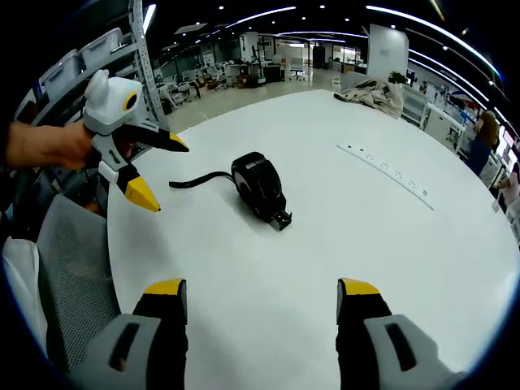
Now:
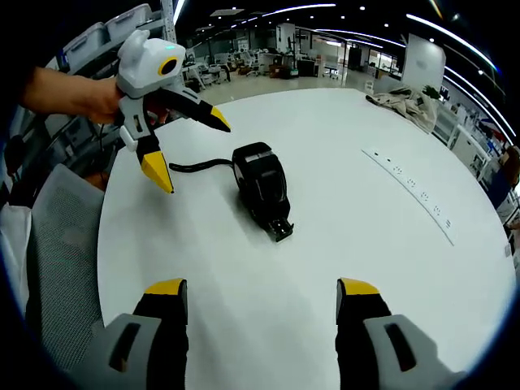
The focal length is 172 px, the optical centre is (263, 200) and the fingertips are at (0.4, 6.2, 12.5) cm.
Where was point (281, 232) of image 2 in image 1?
[282, 221]
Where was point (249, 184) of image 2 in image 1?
[252, 186]
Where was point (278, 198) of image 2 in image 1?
[276, 194]
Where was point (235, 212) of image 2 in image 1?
[239, 213]
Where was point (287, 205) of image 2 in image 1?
[283, 199]
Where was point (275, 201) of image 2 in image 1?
[273, 197]
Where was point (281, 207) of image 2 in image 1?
[279, 201]
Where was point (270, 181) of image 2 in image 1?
[269, 181]
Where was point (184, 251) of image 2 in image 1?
[194, 256]
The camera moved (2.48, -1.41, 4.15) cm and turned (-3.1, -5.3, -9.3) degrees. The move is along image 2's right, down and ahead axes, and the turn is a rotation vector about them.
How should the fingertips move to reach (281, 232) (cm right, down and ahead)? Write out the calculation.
In image 1: (282, 221)
Lens distortion: small
Without the rotation = (282, 221) rotated by (3.1, 5.3, 9.3) degrees = (295, 216)
Shift in y = 216 - 232 = -16 px
Pixels from centre = 216 - 200 = 16 px
Depth = (focal length * move down - pixels from centre * move ahead) / shift = (172 * (-1.41) - 16 * 4.15) / (-16) = (-242.52 - 66.4) / (-16) = -308.92 / (-16) = 19.3 cm
Right of the camera = (x - centre x) * depth / focal length = (281 - 263) * 19.3 / 172 = 2.0 cm
Down from the camera = (y - centre y) * depth / focal length = (232 - 200) * 19.3 / 172 = 3.6 cm
Offset = (right, down, depth) - fingertips = (2.0, 3.6, 19.3) - (0.4, 6.2, 12.5) = (1.6, -2.6, 6.8) cm
Between the fingers? no
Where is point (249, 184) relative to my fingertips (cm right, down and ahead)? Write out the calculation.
In image 1: (252, 186)
Lens distortion: small
Without the rotation = (252, 186) rotated by (3.1, 5.3, 9.3) degrees = (271, 176)
Shift in x = 271 - 249 = 22 px
Pixels from centre = 271 - 263 = 8 px
Depth = (focal length * move right - pixels from centre * move ahead) / shift = (172 * 2.48 - 8 * 4.15) / 22 = (426.56 - 33.2) / 22 = 393.36 / 22 = 17.9 cm
Right of the camera = (x - centre x) * depth / focal length = (249 - 263) * 17.9 / 172 = -1.5 cm
Down from the camera = (y - centre y) * depth / focal length = (184 - 200) * 17.9 / 172 = -1.7 cm
Offset = (right, down, depth) - fingertips = (-1.5, -1.7, 17.9) - (0.4, 6.2, 12.5) = (-1.9, -7.9, 5.4) cm
Between the fingers? no
